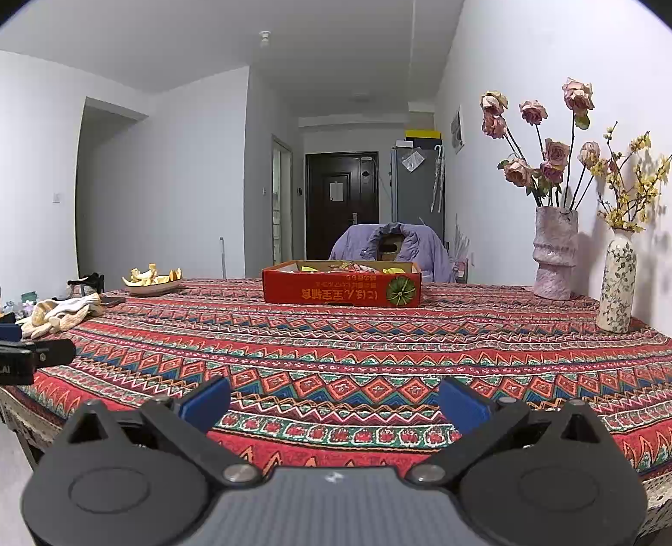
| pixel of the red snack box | 341,288 |
